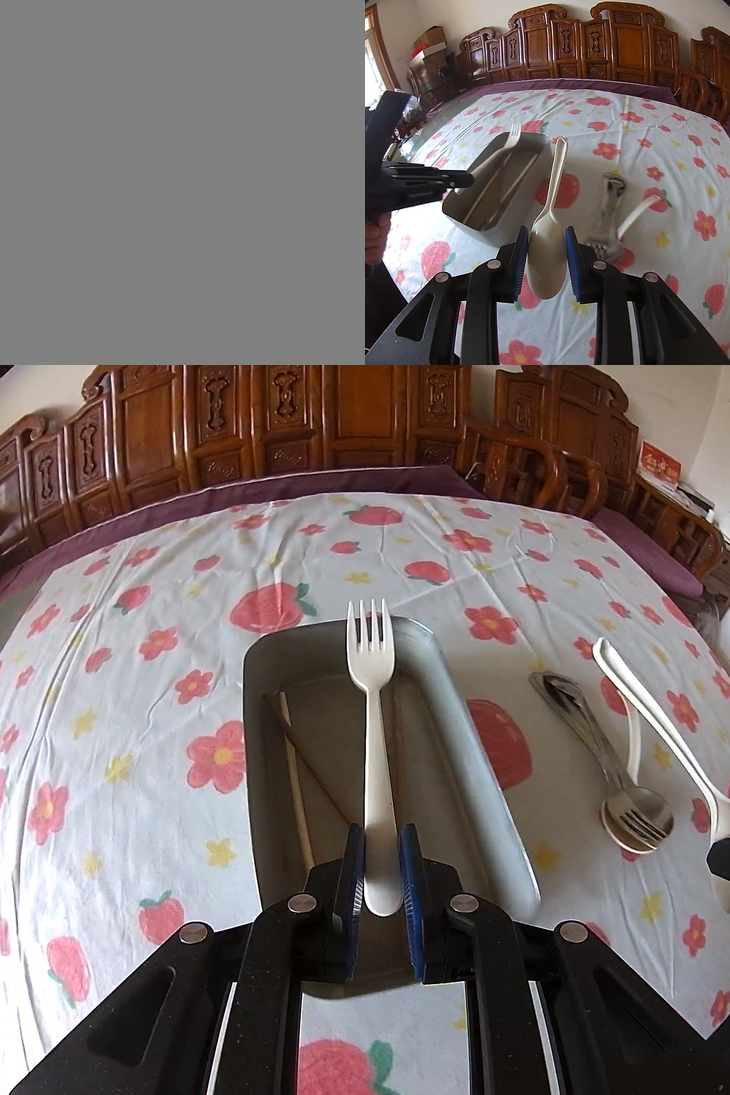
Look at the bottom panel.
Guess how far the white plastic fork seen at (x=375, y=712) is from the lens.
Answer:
The depth at the white plastic fork seen at (x=375, y=712) is 167 millimetres.
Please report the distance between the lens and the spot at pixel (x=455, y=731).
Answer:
The estimated depth of the spot at pixel (x=455, y=731) from the camera is 209 millimetres.
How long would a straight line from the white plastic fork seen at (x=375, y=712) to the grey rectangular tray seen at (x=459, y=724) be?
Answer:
The distance separating the white plastic fork seen at (x=375, y=712) and the grey rectangular tray seen at (x=459, y=724) is roughly 60 millimetres.
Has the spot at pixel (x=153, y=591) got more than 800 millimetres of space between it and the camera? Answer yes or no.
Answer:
no
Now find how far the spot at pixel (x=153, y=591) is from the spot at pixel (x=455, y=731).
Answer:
As the crow flies, the spot at pixel (x=455, y=731) to the spot at pixel (x=153, y=591) is 374 millimetres.
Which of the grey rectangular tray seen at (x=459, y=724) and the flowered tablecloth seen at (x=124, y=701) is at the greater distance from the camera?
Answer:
Of the two, the grey rectangular tray seen at (x=459, y=724) and the flowered tablecloth seen at (x=124, y=701), the farther is the flowered tablecloth.
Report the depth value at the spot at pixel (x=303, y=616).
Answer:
The depth at the spot at pixel (x=303, y=616) is 312 millimetres.
